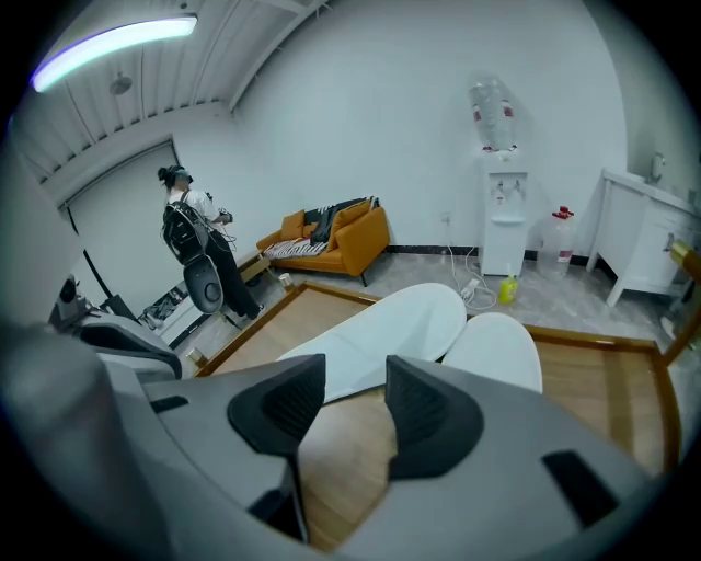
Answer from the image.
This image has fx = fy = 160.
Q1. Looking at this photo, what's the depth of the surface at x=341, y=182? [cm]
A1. Roughly 162.6 centimetres

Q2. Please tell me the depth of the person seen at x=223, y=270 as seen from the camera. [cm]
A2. Roughly 120.0 centimetres

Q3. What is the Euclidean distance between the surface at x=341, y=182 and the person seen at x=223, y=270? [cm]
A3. Roughly 143.1 centimetres

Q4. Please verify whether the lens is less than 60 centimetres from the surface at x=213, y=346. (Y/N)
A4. N

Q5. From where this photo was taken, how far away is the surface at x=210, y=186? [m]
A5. Roughly 1.729 metres

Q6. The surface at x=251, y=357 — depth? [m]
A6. Roughly 0.223 metres

